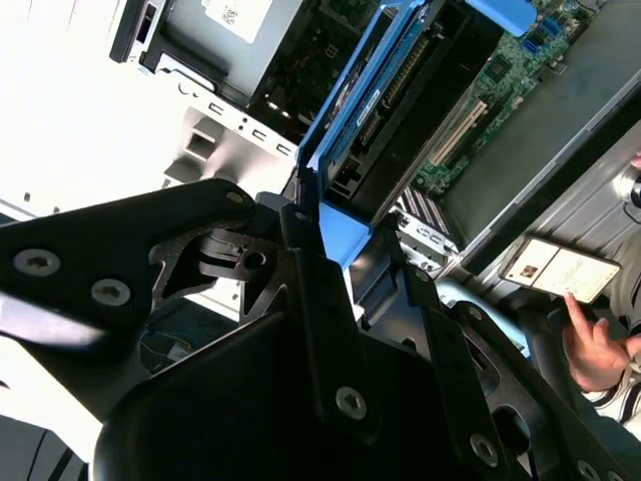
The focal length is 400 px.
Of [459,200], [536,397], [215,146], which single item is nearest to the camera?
[536,397]

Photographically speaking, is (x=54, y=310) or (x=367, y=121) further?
(x=367, y=121)

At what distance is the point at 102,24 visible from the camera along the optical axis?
42.7 cm

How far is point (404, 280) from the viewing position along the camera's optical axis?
11.9 cm

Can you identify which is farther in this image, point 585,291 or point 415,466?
point 585,291

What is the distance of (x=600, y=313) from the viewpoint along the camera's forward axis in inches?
32.55

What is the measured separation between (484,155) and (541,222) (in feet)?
0.511

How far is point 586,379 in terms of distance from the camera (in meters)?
0.611

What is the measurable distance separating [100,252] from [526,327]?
0.628 m

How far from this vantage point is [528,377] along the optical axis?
103 mm

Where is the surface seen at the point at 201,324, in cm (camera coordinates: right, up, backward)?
(-51.0, -37.4, -172.4)

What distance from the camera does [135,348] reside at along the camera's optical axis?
69mm

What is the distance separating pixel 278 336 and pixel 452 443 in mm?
37

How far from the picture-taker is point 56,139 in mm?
495

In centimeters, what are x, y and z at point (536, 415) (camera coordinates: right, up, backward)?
(5.2, -4.3, -9.4)

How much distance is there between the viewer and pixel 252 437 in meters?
0.060

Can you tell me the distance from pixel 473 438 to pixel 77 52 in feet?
1.760
